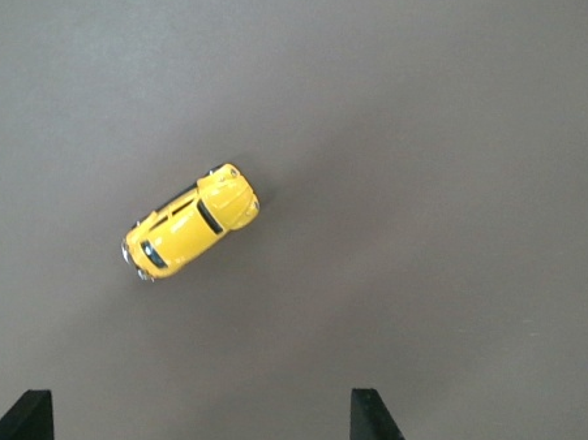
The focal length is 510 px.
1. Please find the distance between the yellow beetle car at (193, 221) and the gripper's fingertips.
215mm
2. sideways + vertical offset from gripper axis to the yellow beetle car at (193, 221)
left 20mm, up 33mm
